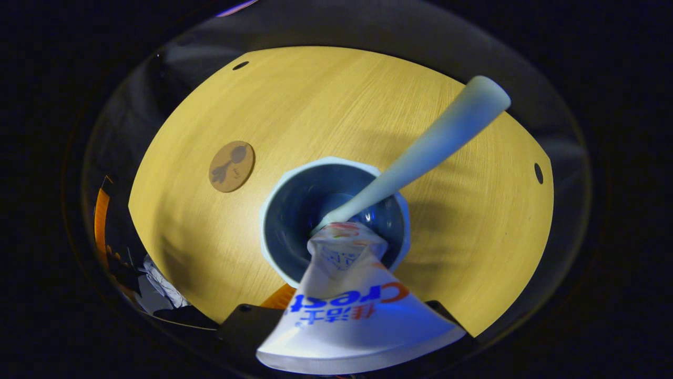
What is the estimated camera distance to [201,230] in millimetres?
193

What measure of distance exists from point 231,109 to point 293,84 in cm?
13.3

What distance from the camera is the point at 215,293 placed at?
168 millimetres

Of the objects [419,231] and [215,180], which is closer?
[419,231]

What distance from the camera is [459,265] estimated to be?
0.157 meters

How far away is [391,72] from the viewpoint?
0.776 ft

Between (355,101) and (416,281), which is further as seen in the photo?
(355,101)

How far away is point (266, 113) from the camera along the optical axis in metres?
0.228

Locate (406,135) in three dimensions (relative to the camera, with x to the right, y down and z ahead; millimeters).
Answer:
(94, -91, 202)

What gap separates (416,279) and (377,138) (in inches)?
8.05

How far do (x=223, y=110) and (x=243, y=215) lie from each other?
0.840 feet

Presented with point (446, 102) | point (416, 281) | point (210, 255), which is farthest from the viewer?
point (446, 102)

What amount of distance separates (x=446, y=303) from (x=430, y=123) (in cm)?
29.6

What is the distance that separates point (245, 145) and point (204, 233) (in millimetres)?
167

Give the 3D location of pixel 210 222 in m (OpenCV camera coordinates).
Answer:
(-0.189, 0.048, 0.194)

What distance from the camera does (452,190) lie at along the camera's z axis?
7.08 inches

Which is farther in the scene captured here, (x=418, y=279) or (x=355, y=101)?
(x=355, y=101)

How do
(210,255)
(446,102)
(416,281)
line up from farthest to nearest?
(446,102)
(210,255)
(416,281)

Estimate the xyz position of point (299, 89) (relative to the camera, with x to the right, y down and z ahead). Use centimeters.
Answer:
(-6.6, -20.7, 23.7)

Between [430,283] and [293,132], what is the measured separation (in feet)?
0.949

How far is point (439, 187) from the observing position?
182mm

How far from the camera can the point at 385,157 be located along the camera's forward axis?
197mm

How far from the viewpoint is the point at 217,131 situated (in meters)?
0.231
